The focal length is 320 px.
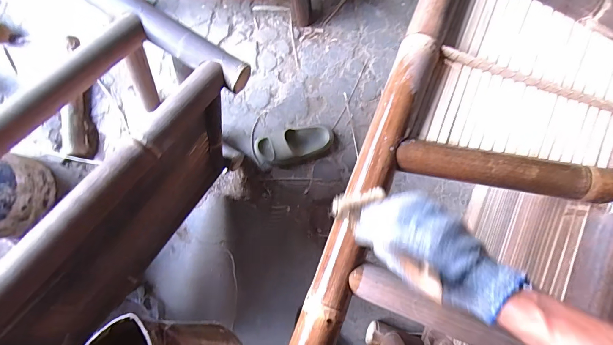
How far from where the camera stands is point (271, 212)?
3.329 feet

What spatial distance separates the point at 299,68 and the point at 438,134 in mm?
639

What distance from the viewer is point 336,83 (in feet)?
3.366

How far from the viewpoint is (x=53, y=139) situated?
1075mm

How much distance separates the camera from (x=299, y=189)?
100.8 cm

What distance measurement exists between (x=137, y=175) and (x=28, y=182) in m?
0.672

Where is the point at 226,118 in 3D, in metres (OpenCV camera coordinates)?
(-0.260, -0.176, 1.042)

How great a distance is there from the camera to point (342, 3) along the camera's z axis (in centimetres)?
105.3

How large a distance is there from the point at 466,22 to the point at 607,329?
0.461 metres

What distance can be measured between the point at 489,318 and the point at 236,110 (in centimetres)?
90.6

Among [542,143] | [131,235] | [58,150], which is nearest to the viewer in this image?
[542,143]

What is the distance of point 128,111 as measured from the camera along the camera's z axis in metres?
1.068

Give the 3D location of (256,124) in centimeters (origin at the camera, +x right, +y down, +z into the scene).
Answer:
(-16.0, -15.5, 103.0)

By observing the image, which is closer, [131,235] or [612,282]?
[612,282]

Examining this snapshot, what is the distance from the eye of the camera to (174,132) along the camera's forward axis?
57.7 centimetres

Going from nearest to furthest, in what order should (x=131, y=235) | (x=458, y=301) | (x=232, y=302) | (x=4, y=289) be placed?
(x=458, y=301) → (x=4, y=289) → (x=131, y=235) → (x=232, y=302)

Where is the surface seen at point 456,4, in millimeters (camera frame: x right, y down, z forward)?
(246, -274, 522)

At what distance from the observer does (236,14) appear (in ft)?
3.519

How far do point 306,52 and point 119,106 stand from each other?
65.1 cm

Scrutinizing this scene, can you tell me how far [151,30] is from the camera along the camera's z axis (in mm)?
629

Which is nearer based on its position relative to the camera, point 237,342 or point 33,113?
point 237,342

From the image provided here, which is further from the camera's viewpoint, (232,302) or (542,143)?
(232,302)

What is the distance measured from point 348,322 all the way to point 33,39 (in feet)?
4.614
